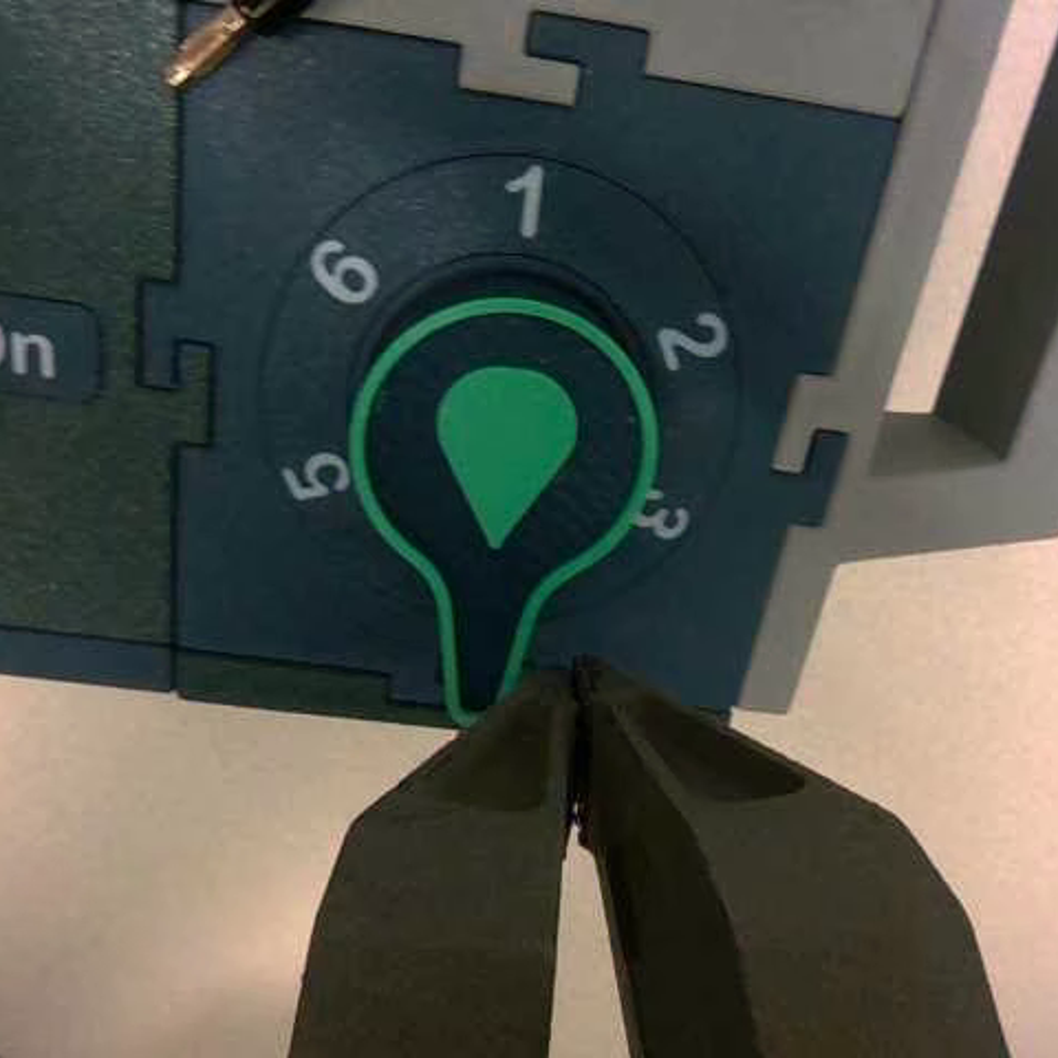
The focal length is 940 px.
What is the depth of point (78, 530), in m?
0.152
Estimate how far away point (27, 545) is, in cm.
15.3
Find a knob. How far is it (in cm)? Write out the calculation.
Position in the image: (503, 455)
Endpoints: (385, 539), (658, 423)
Size in the image = √((658 − 385)² + (539 − 423)²) = 297 px
Actual size ≈ 4.1 cm
Depth = focal length × actual size / size in the image = 940 × 4.1 / 297 = 13.0 cm
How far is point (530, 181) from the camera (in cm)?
13.2
